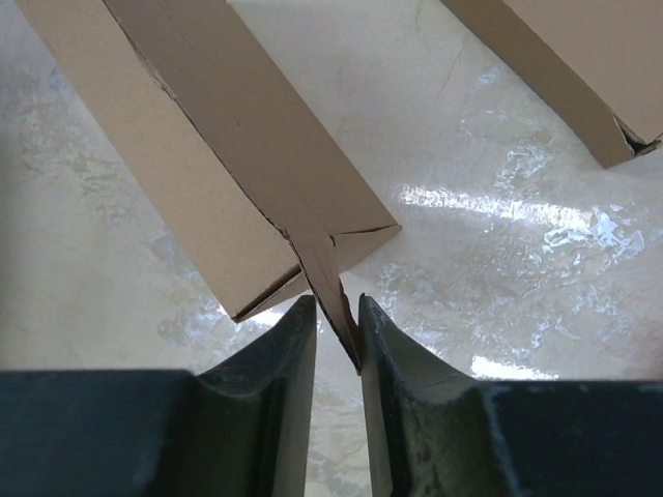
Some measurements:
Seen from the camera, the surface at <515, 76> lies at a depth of 312 millimetres.
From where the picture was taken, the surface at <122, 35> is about 193 millimetres away.
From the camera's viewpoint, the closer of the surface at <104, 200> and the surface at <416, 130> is the surface at <416, 130>.
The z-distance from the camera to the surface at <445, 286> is 337 millimetres.
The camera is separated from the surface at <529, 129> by 312 millimetres.
